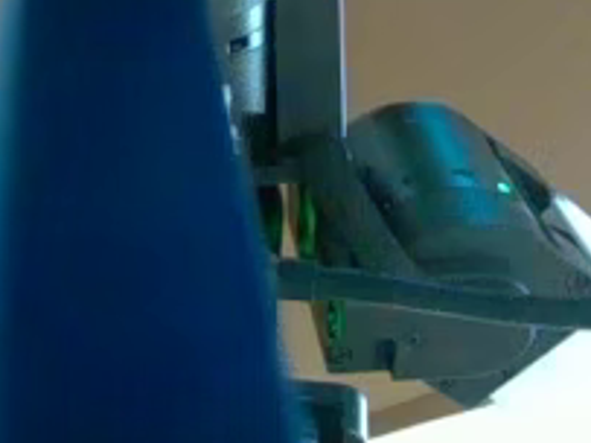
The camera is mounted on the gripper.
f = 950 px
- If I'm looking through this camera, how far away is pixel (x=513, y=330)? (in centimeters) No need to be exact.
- about 27 cm
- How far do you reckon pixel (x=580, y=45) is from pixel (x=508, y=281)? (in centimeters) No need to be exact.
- about 71 cm
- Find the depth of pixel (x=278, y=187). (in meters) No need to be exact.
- about 0.28 m
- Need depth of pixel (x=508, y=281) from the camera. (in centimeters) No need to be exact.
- about 27 cm
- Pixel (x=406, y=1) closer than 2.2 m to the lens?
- yes
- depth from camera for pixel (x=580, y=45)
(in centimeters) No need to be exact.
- about 93 cm
